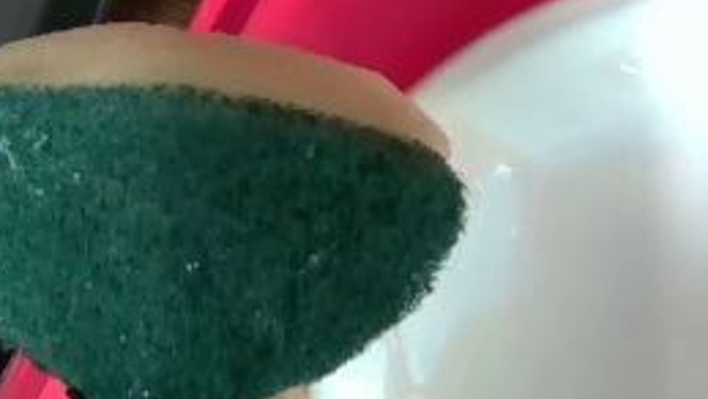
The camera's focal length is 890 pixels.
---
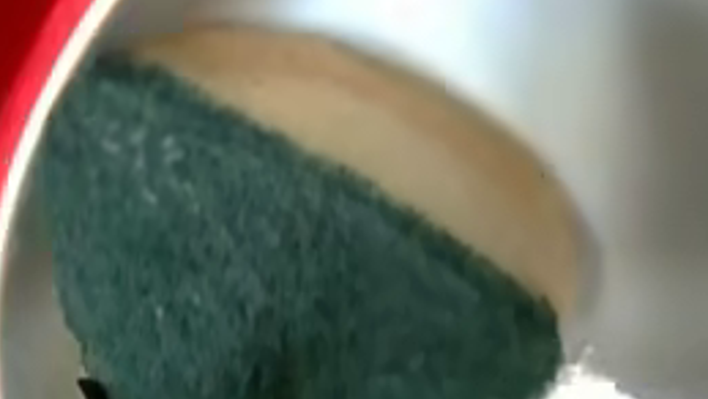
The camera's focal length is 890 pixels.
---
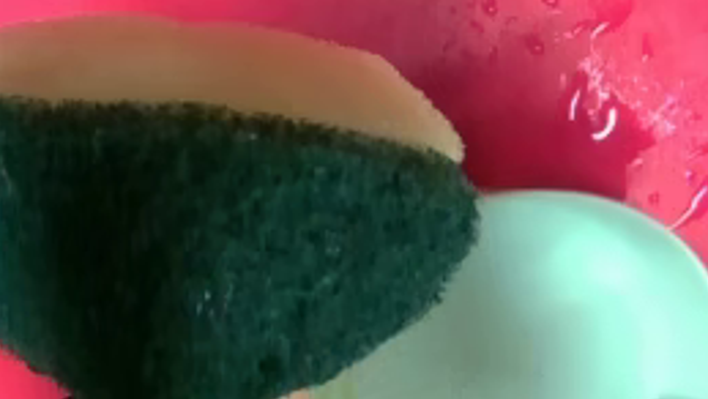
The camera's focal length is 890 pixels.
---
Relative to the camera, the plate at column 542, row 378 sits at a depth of 26.0 cm.
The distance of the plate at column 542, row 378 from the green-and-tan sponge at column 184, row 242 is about 20.3 cm.
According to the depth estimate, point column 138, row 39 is 7.9 cm from the camera.
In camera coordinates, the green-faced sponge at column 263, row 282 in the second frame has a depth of 7.7 cm.
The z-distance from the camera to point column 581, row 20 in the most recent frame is 22.3 cm.
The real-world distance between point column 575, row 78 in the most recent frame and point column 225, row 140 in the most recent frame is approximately 17.3 cm.
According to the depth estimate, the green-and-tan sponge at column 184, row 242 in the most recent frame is 7.2 cm from the camera.
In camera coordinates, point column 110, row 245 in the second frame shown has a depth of 7.3 cm.
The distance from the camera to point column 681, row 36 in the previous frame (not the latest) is 8.5 cm.
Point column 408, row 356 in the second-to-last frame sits 8.8 cm from the camera.
